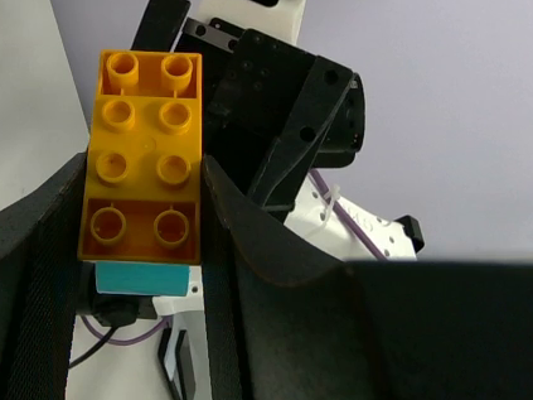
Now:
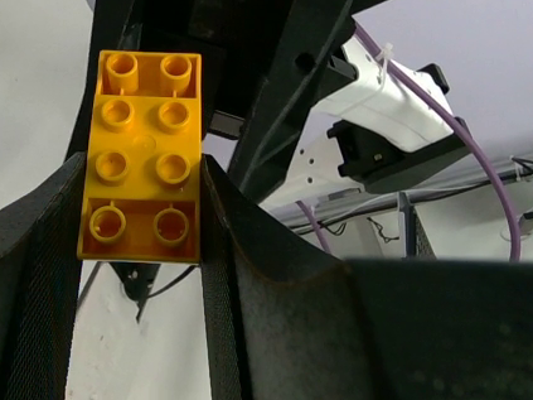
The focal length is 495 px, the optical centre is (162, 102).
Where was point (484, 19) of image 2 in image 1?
[467, 129]
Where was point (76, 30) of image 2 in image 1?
[30, 32]
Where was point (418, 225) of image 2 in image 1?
hidden
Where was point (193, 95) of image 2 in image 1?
moved
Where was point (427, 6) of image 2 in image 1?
[415, 101]
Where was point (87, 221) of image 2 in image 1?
moved
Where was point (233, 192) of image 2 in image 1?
on the gripper
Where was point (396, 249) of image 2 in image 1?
hidden
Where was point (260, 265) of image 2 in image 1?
on the gripper
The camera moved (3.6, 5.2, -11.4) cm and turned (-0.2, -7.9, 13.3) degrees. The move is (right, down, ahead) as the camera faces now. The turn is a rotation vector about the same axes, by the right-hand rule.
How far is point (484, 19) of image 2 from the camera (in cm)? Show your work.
Same point in image 1: (467, 129)
Lens distortion: small
With the camera's turn undone = (467, 129) rotated by (0.2, 7.9, -13.3) degrees = (568, 43)
Parallax in x = 568 - 484 = 84 px
Pixels from centre = 568 - 162 = 406 px
Depth = (focal length * move right - pixels from centre * move ahead) / parallax = (495 * 3.6 - 406 * (-11.4)) / 84 = (1782 - (-4628.4)) / 84 = 6410.4 / 84 = 76.3 cm
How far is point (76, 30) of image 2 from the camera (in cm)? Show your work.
Same point in image 1: (30, 32)
Lens distortion: small
With the camera's turn undone = (30, 32) rotated by (0.2, 7.9, -13.3) degrees = (88, 56)
Parallax in y = 56 - 30 = 26 px
Pixels from centre = 56 - 102 = -46 px
Depth = (focal length * move down - pixels from centre * move ahead) / parallax = (495 * 5.2 - (-46) * (-11.4)) / 26 = (2574 - 524.4) / 26 = 2049.6 / 26 = 78.8 cm
